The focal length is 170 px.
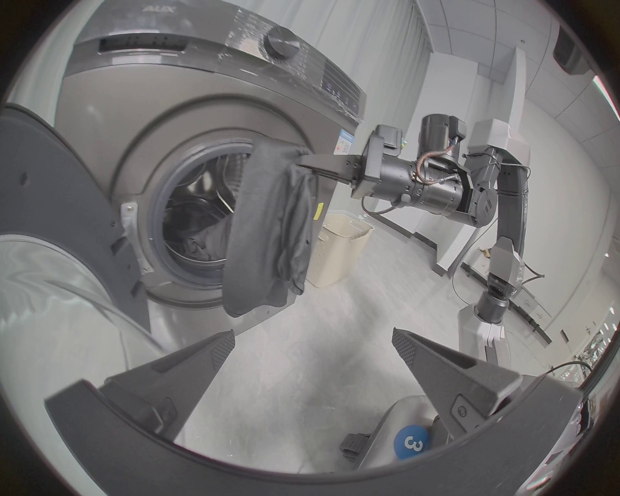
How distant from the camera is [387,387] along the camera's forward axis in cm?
52.2

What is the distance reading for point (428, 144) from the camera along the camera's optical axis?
6.23 inches

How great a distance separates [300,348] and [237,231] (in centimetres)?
59.2

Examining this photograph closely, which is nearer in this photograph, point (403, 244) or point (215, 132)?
point (215, 132)

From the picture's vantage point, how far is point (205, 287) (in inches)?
13.45

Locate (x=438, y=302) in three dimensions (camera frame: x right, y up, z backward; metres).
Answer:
(1.065, -0.461, -1.136)

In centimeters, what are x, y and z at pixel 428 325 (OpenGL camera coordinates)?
(77.8, -51.0, -89.1)

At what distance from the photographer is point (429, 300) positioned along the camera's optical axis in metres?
1.130

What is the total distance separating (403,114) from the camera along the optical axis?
5.036 ft

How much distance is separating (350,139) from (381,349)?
85.8cm

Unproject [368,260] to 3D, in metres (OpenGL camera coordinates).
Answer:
(0.500, -0.113, -1.378)

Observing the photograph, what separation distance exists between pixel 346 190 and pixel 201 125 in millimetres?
1620

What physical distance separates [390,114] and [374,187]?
1955mm

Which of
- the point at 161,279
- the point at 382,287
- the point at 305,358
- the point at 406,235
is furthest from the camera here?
the point at 406,235

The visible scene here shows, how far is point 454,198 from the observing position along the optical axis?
0.545ft

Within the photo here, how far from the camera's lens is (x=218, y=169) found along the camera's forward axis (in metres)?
0.474

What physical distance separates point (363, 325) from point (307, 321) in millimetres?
297

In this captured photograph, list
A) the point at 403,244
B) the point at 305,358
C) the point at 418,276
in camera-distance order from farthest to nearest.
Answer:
the point at 403,244 → the point at 418,276 → the point at 305,358

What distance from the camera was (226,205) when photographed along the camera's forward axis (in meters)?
0.571

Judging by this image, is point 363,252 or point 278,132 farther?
point 363,252

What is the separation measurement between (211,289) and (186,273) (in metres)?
0.081

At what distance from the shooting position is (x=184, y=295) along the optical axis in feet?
1.013

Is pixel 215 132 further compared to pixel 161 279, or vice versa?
pixel 161 279
